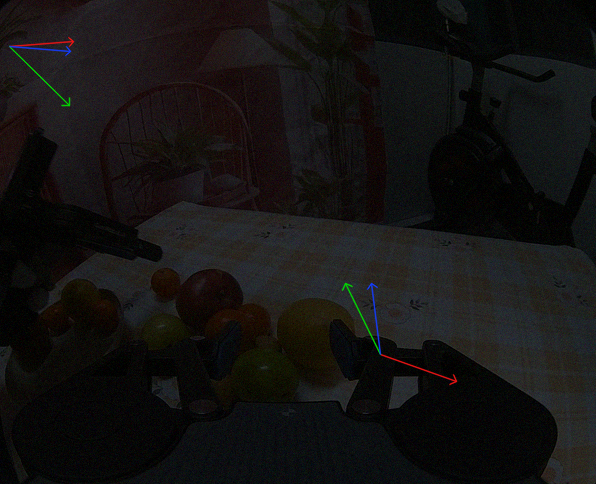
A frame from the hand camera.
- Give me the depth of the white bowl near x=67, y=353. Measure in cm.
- 24.1 centimetres
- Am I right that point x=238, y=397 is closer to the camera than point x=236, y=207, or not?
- yes
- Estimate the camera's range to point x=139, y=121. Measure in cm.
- 54.9 centimetres
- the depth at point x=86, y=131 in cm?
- 48.9 centimetres
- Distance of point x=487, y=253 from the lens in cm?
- 30.7 centimetres
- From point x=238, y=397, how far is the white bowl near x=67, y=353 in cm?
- 23.3 centimetres
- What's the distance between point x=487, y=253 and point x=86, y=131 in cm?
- 83.7 centimetres
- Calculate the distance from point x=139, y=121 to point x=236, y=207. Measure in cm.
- 36.4 centimetres
